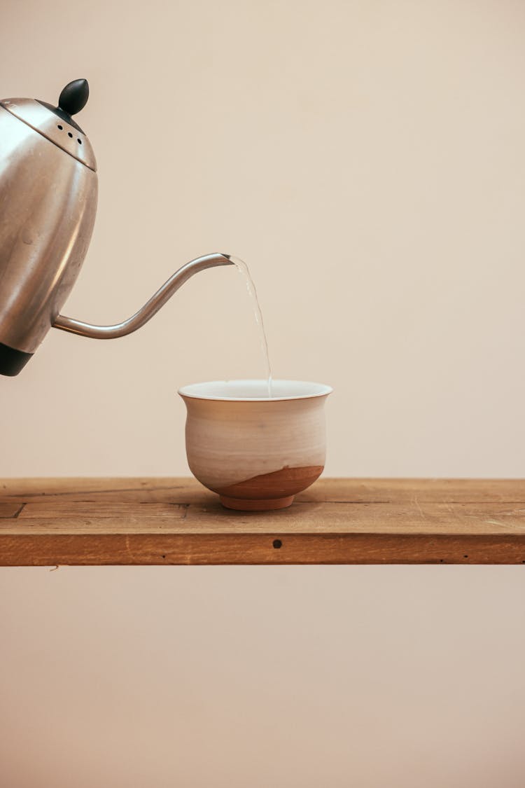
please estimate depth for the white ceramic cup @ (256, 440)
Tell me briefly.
I'd say 76.6 cm.
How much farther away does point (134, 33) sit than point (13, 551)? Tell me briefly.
Around 36.2 cm deeper.
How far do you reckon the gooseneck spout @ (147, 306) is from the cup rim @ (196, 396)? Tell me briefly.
About 6.8 cm, straight-line.
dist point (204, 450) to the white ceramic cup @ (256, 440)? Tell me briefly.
It's about 3.6 cm.
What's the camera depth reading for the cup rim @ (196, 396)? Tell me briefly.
Estimated at 77.9 cm.
